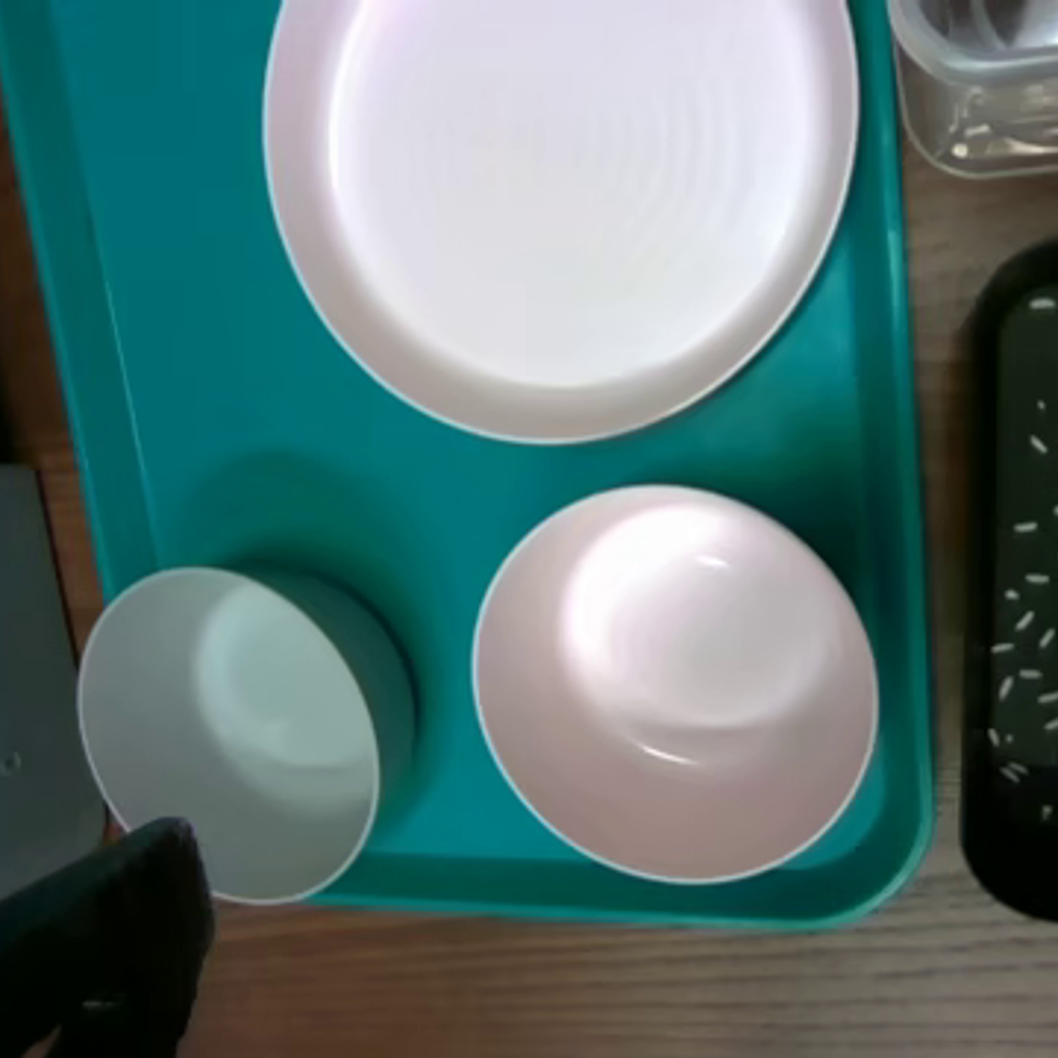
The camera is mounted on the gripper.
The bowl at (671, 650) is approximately 12.0 centimeters in width.
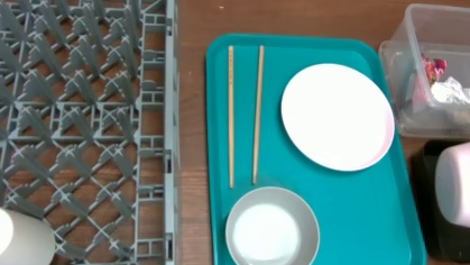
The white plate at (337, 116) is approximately 18.7 centimeters in width.
